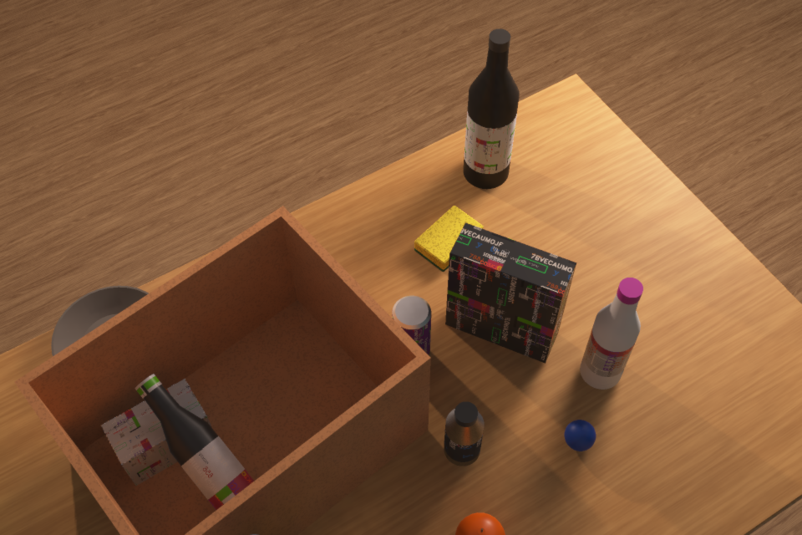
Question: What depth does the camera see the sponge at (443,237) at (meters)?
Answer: Roughly 1.49 meters.

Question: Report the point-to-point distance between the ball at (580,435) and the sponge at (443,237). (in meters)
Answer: Roughly 0.38 meters.

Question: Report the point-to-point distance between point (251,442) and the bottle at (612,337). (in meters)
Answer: Roughly 0.51 meters.

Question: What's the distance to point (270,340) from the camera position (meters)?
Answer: Roughly 1.43 meters.

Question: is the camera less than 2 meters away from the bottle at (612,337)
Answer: Yes.

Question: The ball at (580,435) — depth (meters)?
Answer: Roughly 1.30 meters.

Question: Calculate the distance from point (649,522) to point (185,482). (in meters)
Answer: Roughly 0.62 meters.

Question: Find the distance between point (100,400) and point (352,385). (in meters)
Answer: Roughly 0.35 meters.

